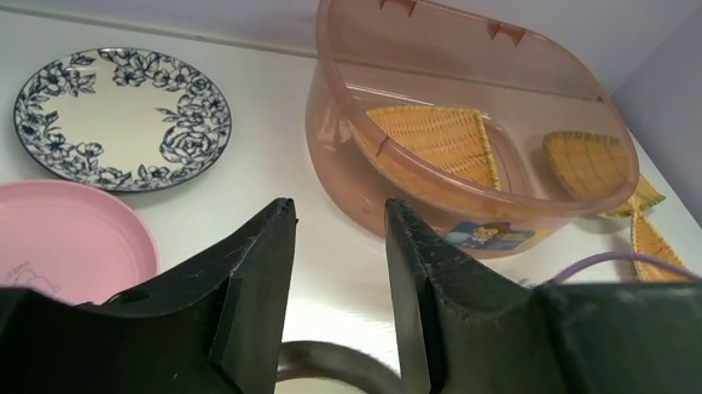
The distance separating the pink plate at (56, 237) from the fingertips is 380 millimetres.
